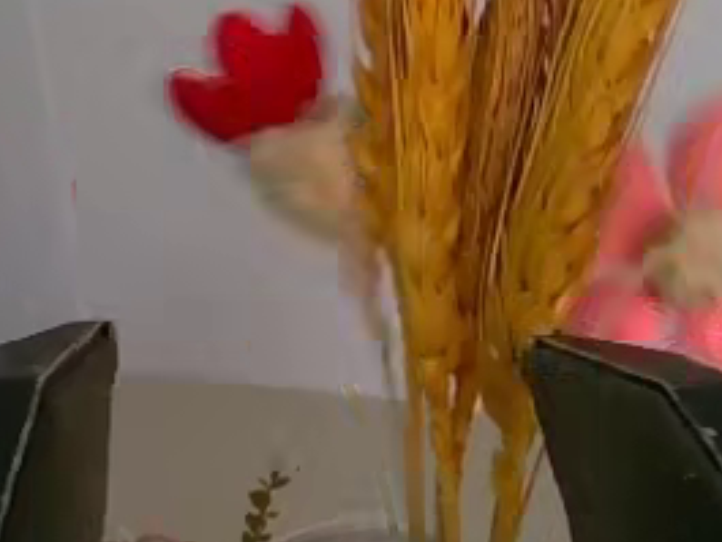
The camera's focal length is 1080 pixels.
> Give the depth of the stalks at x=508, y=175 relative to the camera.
about 5.0 inches
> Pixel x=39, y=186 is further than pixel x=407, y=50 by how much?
about 31.3 inches
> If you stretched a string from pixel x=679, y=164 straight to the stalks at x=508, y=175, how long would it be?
about 22.7 inches
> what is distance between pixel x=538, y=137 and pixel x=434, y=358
about 1.1 inches
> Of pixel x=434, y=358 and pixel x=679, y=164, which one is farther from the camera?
pixel x=679, y=164
